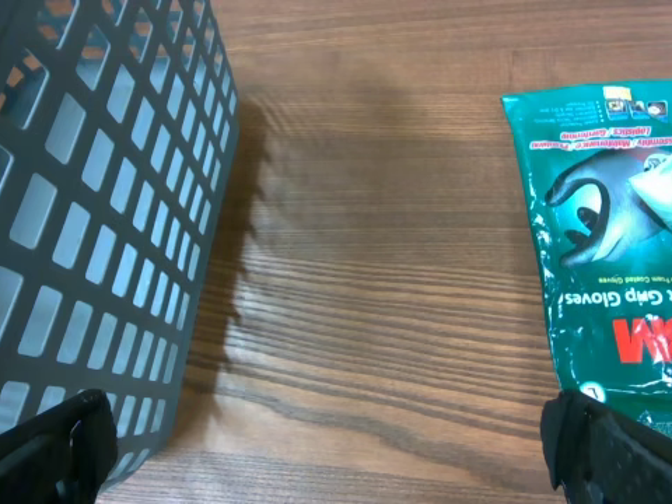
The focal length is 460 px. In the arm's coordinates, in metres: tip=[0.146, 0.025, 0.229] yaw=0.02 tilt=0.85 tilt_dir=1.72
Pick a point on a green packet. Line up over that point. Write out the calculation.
Green packet: at (660, 350)
Going straight down, the gripper lands at: (381, 430)
Error right in the picture ~ 0.189 m
Error up in the picture ~ 0.049 m
Picture right, in the arm's axes = (cos(yaw), sin(yaw)) = (cos(0.02), sin(0.02)) = (1.000, 0.020)
Picture up, in the arm's axes = (-sin(yaw), cos(yaw)) = (-0.020, 1.000)
Move = error right * picture right + error up * picture up = 0.189 * (1.000, 0.020) + 0.049 * (-0.020, 1.000) = (0.188, 0.053) m
Target = tip + move = (0.146, 0.025) + (0.188, 0.053) = (0.334, 0.078) m
Length of the move = sqrt(0.188**2 + 0.053**2) = 0.195 m
Already lined up (within 0.02 m)? 0.195 >= 0.02, so no
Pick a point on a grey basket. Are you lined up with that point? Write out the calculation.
Grey basket: at (62, 123)
Going straight down, the gripper lands at: (381, 430)
Error right in the picture ~ -0.113 m
Error up in the picture ~ 0.107 m
Picture right, in the arm's axes = (cos(yaw), sin(yaw)) = (cos(0.02), sin(0.02)) = (1.000, 0.020)
Picture up, in the arm's axes = (-sin(yaw), cos(yaw)) = (-0.020, 1.000)
Move = error right * picture right + error up * picture up = -0.113 * (1.000, 0.020) + 0.107 * (-0.020, 1.000) = (-0.115, 0.105) m
Target = tip + move = (0.146, 0.025) + (-0.115, 0.105) = (0.031, 0.130) m
Length of the move = sqrt((-0.115)**2 + 0.105**2) = 0.156 m
Lined up (within 0.02 m)? 0.156 >= 0.02, so no
